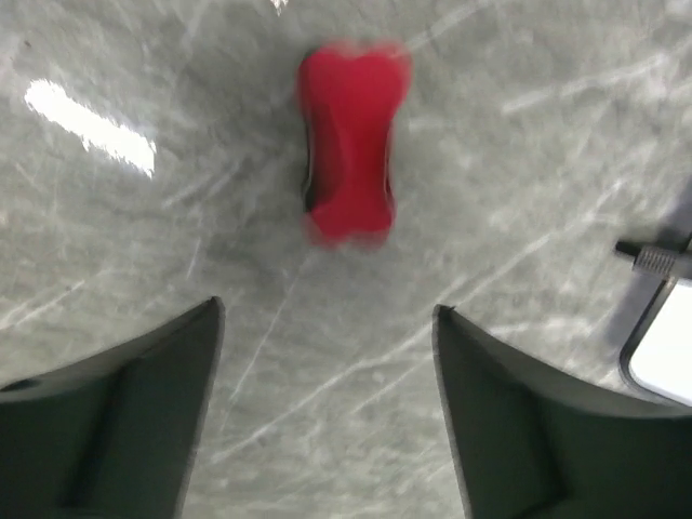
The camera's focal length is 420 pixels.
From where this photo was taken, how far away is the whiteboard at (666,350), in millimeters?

roughly 243 millimeters

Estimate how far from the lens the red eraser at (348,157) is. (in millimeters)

roughly 156 millimeters

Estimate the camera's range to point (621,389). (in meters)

roughly 0.314 meters

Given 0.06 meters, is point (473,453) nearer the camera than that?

no

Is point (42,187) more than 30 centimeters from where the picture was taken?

no

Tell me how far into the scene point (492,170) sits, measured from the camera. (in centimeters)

roughly 19.9 centimeters

